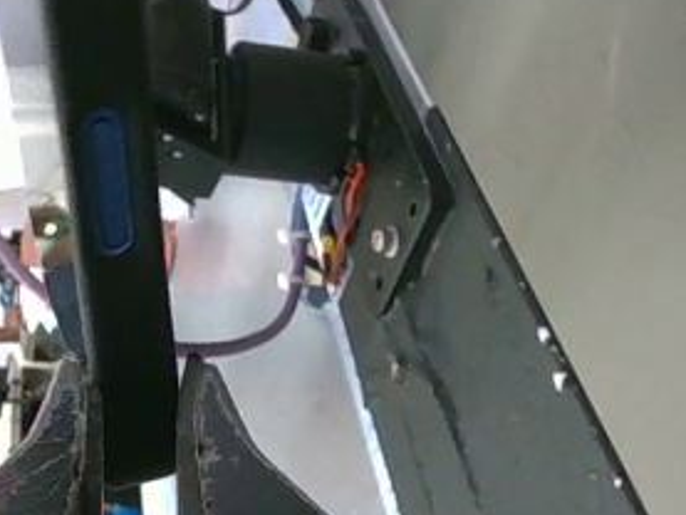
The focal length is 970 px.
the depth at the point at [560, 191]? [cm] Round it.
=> 32 centimetres
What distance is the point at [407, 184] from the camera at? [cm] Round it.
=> 40 centimetres
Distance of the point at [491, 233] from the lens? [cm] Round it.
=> 36 centimetres
